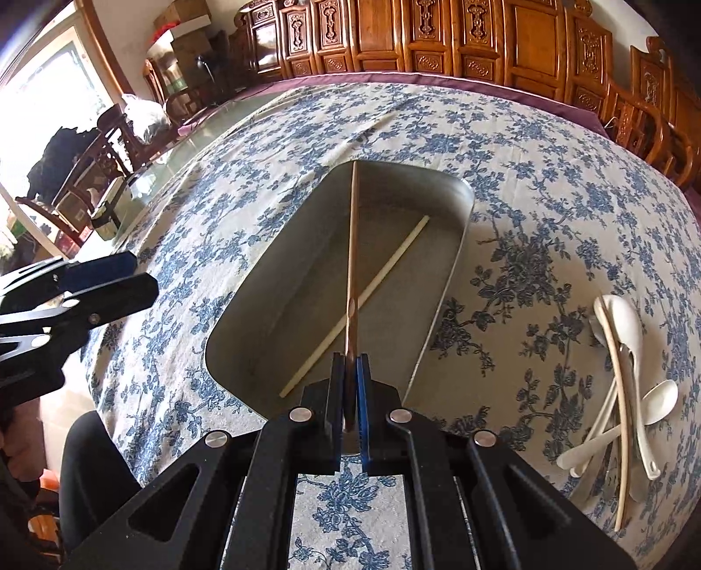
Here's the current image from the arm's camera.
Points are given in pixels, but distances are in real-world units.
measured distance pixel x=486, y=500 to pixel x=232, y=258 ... 28 cm
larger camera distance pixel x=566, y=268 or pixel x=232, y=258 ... pixel x=232, y=258
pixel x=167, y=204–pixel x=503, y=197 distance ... 48 cm
